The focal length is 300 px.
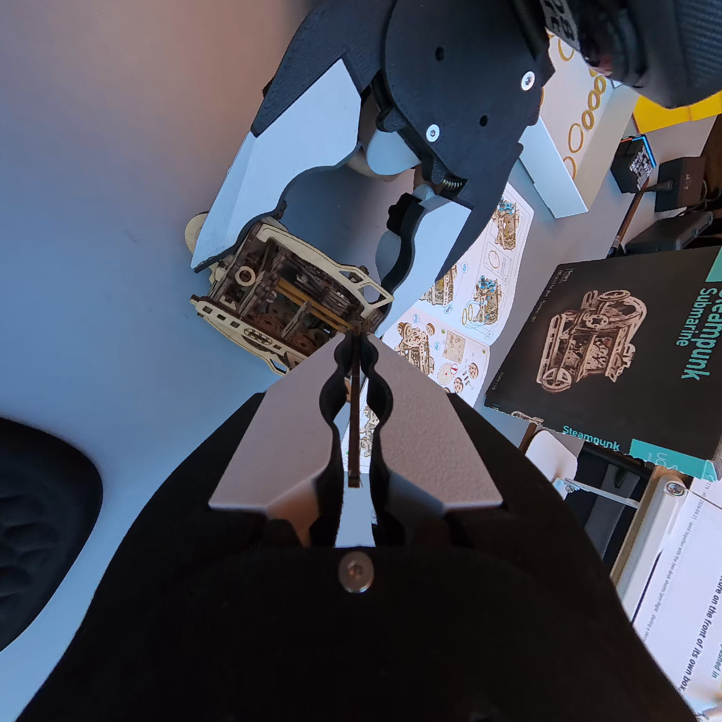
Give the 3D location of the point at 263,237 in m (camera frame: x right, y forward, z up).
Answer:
(-0.043, 0.135, 0.055)

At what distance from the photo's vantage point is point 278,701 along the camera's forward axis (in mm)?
38

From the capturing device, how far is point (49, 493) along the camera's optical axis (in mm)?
145

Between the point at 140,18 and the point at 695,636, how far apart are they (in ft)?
1.84

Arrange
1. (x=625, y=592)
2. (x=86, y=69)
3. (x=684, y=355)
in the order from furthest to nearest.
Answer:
(x=625, y=592)
(x=684, y=355)
(x=86, y=69)

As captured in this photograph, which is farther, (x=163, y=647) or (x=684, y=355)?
(x=684, y=355)

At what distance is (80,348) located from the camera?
15.6 centimetres

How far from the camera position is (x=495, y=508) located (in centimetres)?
6.4

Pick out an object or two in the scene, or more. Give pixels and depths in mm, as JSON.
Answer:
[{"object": "black box", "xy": [605, 352], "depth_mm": 271}, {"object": "thin dark wooden strip", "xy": [355, 410], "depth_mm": 120}]

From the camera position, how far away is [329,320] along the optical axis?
16.2cm

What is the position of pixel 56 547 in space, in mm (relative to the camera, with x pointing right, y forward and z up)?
(-152, 151, -93)

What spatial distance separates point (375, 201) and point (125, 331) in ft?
0.61

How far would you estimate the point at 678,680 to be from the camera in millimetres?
248

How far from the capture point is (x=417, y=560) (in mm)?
52

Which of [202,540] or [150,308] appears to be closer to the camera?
[202,540]

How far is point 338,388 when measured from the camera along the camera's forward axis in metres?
0.10

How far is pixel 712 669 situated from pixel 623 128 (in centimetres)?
50.9

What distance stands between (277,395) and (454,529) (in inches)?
2.40
